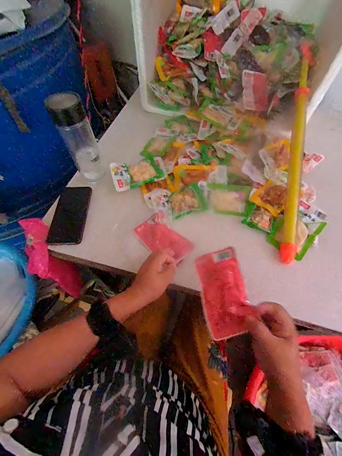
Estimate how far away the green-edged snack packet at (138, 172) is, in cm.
53.2
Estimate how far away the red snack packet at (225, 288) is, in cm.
33.0
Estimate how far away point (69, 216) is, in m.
0.479
